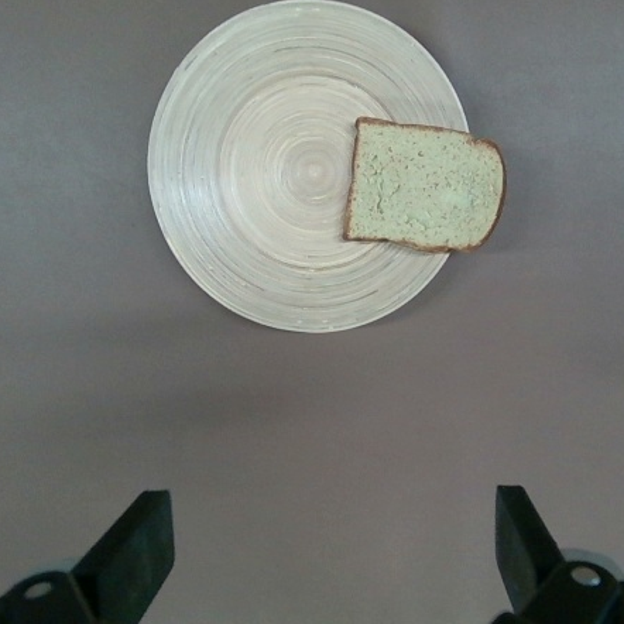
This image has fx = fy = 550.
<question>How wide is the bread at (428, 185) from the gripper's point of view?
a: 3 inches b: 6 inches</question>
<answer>b</answer>
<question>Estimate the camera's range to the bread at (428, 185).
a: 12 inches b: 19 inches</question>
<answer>b</answer>
